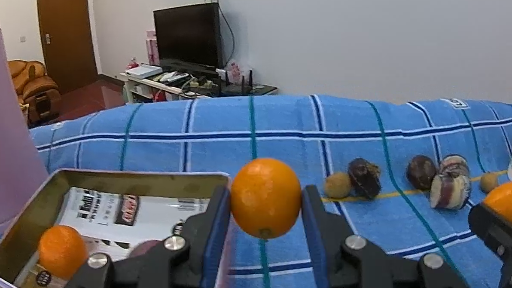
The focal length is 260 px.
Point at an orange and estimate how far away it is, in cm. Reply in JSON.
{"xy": [266, 188], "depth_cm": 11.3}
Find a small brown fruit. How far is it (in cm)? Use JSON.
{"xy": [337, 185], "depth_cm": 24.7}
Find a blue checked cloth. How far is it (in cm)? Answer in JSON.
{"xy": [144, 128], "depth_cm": 29.9}
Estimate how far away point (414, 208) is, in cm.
22.9
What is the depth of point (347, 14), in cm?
118.7
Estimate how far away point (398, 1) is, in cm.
100.2
